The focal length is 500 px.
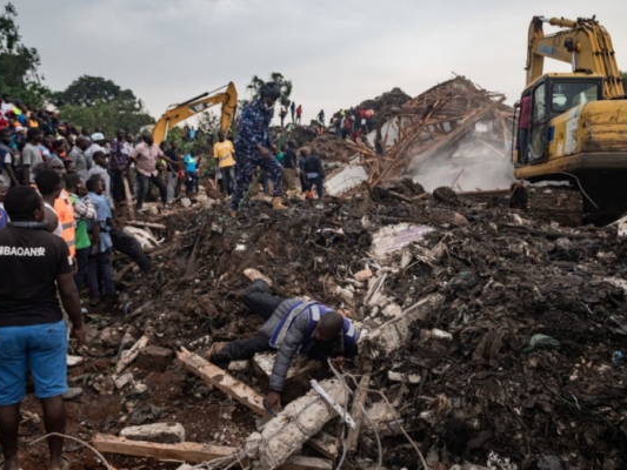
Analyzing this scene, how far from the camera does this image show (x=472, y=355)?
394 cm

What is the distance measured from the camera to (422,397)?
374cm

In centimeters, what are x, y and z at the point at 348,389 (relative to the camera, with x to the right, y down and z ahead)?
(25, 111, 364)

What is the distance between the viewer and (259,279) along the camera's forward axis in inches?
214

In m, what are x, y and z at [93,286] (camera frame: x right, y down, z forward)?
(-2.97, 0.69, 6.66)

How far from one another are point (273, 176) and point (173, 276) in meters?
2.26

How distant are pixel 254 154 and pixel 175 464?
16.9 ft

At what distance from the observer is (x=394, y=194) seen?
27.8 feet

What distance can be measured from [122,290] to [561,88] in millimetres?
7301

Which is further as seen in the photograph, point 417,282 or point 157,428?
point 417,282

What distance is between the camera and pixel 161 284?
22.6 feet

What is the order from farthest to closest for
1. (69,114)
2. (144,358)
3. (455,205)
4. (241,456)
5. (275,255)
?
(69,114) → (455,205) → (275,255) → (144,358) → (241,456)

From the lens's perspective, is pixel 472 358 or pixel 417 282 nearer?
pixel 472 358

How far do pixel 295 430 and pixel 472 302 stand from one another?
2.04 m

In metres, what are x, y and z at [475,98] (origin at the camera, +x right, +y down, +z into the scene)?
(5.42, -4.59, 17.14)

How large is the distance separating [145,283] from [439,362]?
182 inches

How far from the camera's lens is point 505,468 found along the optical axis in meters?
3.33

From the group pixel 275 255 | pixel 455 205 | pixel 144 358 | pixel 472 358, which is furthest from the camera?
pixel 455 205

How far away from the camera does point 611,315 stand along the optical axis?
4003 millimetres

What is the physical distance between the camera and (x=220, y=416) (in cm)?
414

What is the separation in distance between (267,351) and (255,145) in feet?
13.1

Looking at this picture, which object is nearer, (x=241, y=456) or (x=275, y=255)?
(x=241, y=456)

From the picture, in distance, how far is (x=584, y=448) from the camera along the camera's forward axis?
10.9 feet
